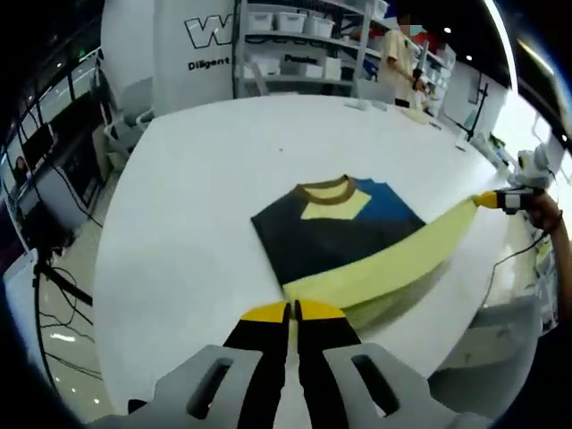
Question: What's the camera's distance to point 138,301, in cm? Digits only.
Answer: 19.9

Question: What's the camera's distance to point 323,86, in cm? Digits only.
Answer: 241.4

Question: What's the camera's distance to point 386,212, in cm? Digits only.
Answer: 35.3

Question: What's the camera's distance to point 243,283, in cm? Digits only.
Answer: 24.8

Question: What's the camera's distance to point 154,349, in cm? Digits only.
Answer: 15.9

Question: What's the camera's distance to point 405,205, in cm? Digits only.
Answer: 37.3

